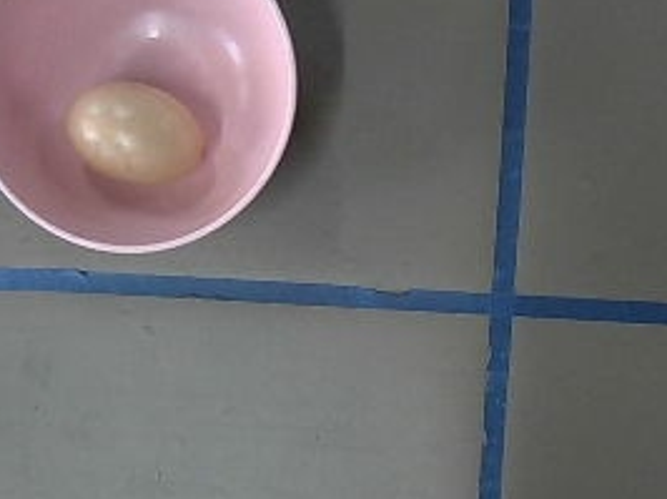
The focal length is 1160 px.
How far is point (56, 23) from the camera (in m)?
0.497
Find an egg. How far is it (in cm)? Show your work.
Position in the image: (131, 129)
Endpoints: (66, 115), (202, 149)
Span in the image = √((202 - 66)² + (149 - 115)²) = 140 px
True span ≈ 5.9 cm
Depth = focal length · true span / span in the image = 1160 · 5.9 / 140 = 48.9 cm
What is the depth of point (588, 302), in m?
0.515
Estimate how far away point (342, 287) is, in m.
0.521
